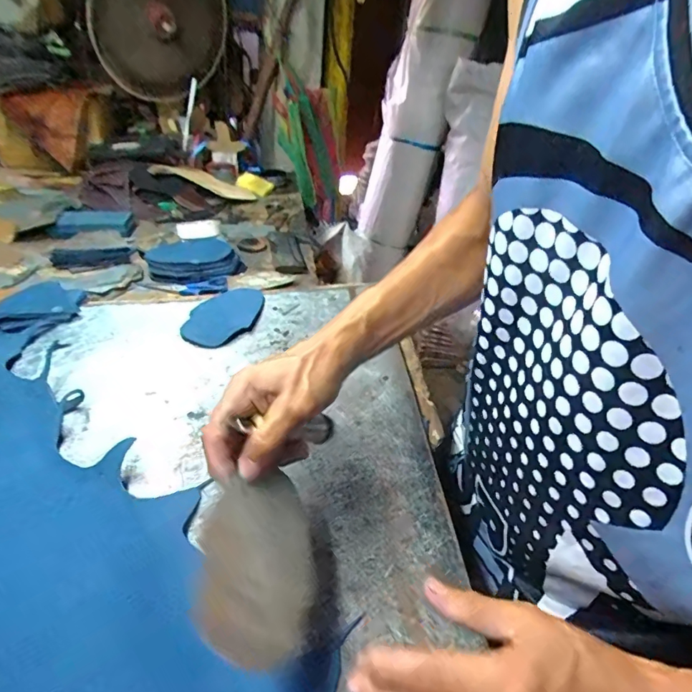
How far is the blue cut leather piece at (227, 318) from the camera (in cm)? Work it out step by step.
Endpoints: (182, 338), (264, 298)
Real size ~ 13.0 cm
Size in pixels = sqrt((264 - 182)**2 + (338 - 298)**2) = 91 px
Focal length ~ 470 px
Distance = focal length * real size / size in pixels = 470 * 13.0 / 91 = 67.1 cm
